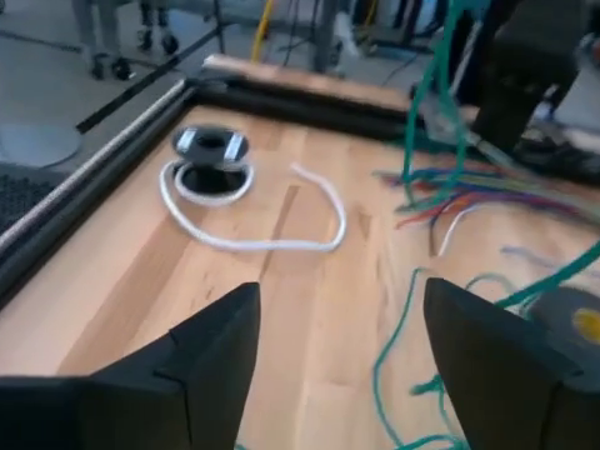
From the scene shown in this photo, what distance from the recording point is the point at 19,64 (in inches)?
86.49

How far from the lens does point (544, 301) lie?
0.285 m

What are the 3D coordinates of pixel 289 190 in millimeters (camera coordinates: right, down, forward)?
(-10, -32, 380)

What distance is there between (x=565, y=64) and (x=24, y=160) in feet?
5.675

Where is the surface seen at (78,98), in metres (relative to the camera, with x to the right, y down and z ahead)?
(-1.092, -0.624, 2.001)

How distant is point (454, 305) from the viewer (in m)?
0.087

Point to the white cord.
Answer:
(269,245)

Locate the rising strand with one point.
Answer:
(429, 125)

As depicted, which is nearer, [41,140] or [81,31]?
[41,140]

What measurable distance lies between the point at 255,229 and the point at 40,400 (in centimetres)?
29.8

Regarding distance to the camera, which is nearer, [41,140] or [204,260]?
[204,260]

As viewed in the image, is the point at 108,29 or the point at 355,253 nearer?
the point at 355,253

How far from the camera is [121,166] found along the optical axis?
1.153 feet

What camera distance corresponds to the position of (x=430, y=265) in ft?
1.071

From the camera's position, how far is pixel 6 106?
183.9 centimetres

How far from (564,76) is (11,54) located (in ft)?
9.120

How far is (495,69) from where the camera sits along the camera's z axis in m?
0.423

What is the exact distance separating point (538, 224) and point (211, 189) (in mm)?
318

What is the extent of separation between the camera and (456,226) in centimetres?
37.1
